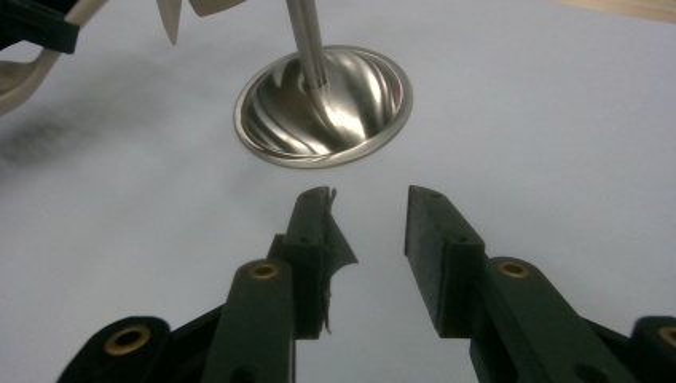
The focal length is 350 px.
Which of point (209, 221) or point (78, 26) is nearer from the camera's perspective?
point (209, 221)

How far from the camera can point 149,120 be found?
30.5 cm

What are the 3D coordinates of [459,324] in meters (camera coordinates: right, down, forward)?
(0.027, 0.030, 0.077)

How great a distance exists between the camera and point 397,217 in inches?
8.53

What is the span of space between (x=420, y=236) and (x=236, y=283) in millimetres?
48

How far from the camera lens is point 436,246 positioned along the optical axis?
79 mm

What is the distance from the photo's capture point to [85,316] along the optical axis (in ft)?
0.685

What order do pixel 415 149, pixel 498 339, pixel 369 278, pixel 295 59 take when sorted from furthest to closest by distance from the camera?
pixel 295 59
pixel 415 149
pixel 369 278
pixel 498 339

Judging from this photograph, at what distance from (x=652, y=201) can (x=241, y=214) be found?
0.249 meters

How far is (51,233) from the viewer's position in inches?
9.79

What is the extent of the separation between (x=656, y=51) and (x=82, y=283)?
1.453 feet

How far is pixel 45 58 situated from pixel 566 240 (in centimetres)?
37.5

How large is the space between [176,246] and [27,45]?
0.367 meters

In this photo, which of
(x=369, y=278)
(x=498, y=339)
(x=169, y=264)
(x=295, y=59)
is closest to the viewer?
(x=498, y=339)

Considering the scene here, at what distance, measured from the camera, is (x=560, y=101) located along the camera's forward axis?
250mm

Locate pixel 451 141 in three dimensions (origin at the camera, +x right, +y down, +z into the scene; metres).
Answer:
(0.081, -0.035, 0.245)

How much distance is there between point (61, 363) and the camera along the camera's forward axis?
19.5 centimetres

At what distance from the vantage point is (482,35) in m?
0.305

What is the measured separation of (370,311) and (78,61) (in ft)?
1.362

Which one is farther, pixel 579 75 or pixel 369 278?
pixel 579 75

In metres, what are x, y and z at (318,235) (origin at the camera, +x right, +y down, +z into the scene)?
(-0.004, 0.010, 0.078)

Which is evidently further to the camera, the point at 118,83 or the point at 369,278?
the point at 118,83

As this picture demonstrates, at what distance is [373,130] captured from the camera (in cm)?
25.4
